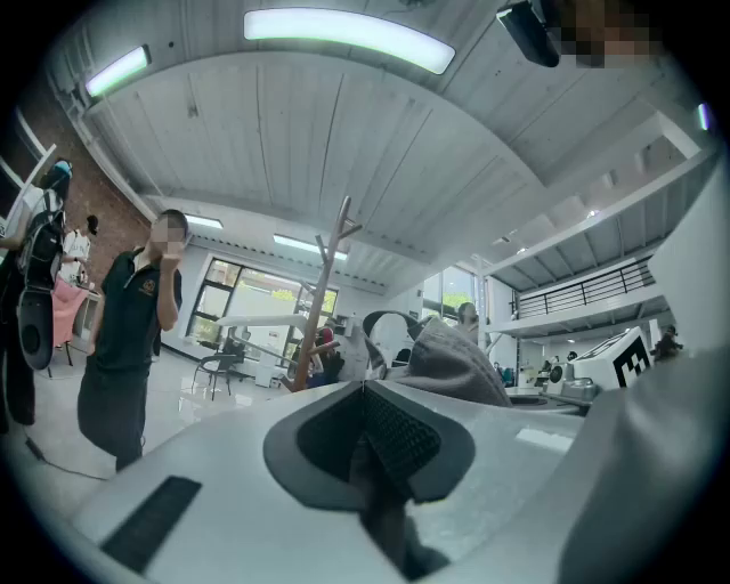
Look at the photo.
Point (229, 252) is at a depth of 3296 mm.
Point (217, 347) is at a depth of 2842 mm.
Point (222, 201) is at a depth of 1884 mm.
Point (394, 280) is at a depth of 3732 mm.
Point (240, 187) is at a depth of 1793 mm.
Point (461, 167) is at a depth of 1234 mm.
